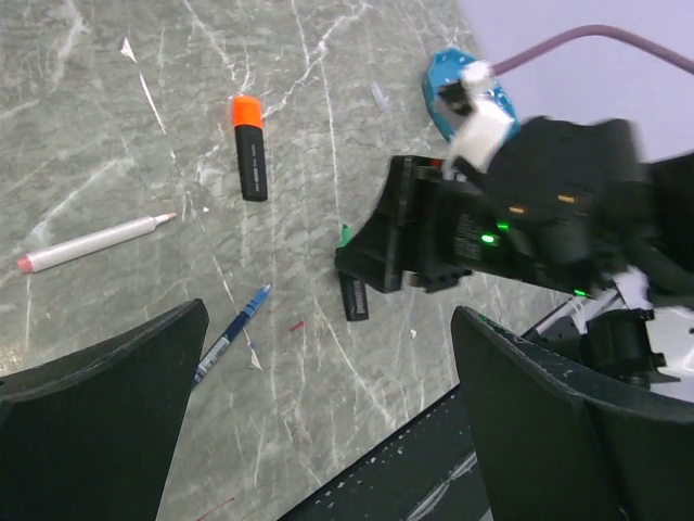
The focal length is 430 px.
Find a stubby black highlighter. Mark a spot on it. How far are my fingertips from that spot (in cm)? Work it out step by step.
Where the fingertips would meet: at (328, 313), depth ≈ 14.9 cm
Stubby black highlighter: at (246, 113), depth ≈ 40.7 cm
Forward = object depth - fingertip depth = 40.7 - 14.9 = 25.8 cm
Right of the fingertips ≈ -8.9 cm
Down from the fingertips ≈ -16.2 cm
Total distance = sqrt(forward^2 + right^2 + down^2) = sqrt(25.8^2 + (-8.9)^2 + (-16.2)^2) = 31.7 cm
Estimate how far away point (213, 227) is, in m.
0.369
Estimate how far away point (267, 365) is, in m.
0.357
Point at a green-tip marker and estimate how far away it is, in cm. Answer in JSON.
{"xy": [352, 290], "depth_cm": 41.2}
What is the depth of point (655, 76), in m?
0.616
